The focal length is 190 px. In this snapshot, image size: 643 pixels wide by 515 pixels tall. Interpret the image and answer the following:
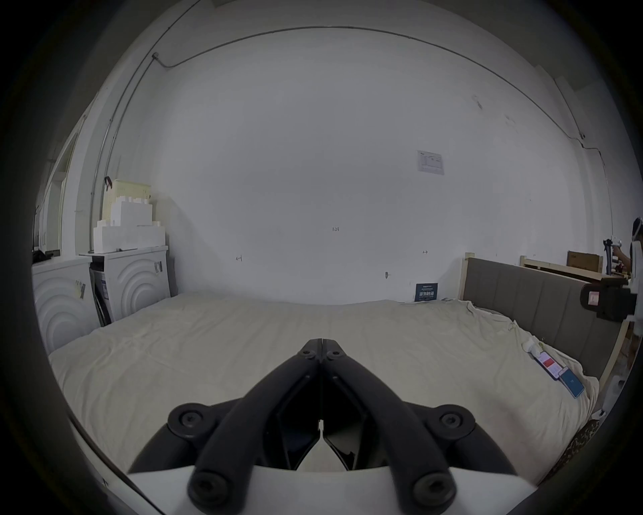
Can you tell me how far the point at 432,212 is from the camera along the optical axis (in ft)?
3.69

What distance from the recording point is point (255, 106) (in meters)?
1.08

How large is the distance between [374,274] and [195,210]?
4.464 feet

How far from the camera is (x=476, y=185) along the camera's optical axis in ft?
3.54

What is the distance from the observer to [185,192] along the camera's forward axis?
3.833 ft

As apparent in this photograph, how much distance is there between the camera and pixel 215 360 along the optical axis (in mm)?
502

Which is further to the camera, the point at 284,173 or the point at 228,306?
the point at 284,173

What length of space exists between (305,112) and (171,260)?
1.53 metres

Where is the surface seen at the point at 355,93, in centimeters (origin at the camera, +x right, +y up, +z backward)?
(24.9, 121.5, -104.4)

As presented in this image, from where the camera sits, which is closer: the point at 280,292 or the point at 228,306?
the point at 228,306

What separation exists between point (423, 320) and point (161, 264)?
1696 millimetres

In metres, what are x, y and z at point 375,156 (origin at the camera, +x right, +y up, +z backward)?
(0.348, 0.666, -1.101)

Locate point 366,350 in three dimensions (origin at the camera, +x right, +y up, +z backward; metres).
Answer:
(0.159, -0.335, -0.621)

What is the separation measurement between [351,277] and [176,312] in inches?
41.49

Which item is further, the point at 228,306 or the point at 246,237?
the point at 246,237

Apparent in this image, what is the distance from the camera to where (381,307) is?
41.85 inches

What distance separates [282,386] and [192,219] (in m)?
1.52

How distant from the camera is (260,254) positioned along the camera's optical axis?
1194 millimetres

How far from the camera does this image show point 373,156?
1.10 meters

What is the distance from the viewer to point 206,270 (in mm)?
1222

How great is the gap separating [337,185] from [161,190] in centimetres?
147.9
